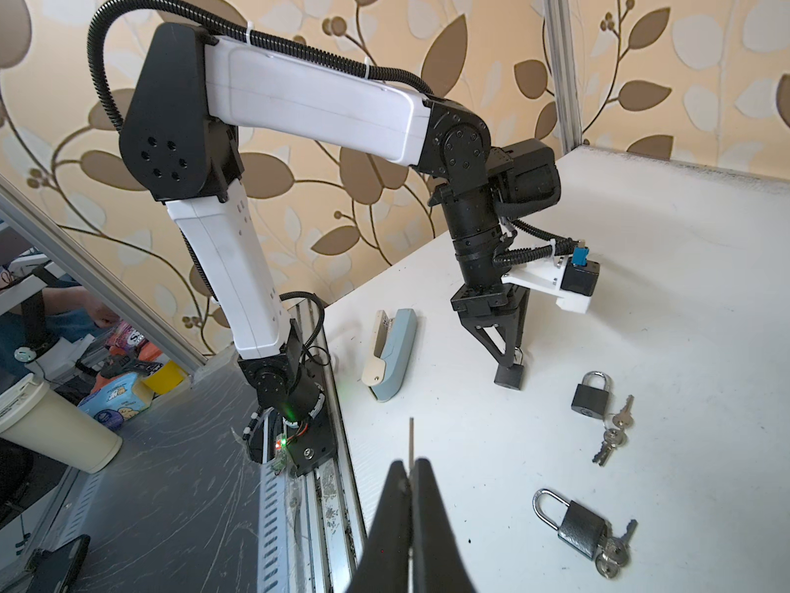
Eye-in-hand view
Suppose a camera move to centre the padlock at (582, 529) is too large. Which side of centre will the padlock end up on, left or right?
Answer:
left
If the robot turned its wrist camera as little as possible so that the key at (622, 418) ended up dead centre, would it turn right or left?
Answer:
right
